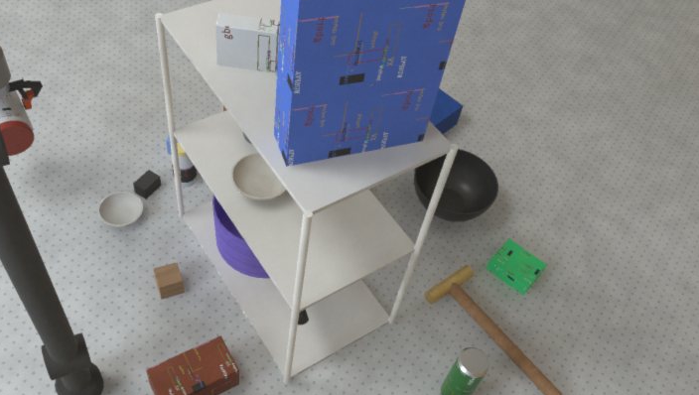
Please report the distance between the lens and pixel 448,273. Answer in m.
About 1.39 m.
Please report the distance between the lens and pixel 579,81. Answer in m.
About 1.81 m.
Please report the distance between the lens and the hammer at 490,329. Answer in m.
About 1.30 m.
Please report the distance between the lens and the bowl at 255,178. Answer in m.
About 1.16 m.
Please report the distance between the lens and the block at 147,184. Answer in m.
About 1.40 m.
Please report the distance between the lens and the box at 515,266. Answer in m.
About 1.39 m.
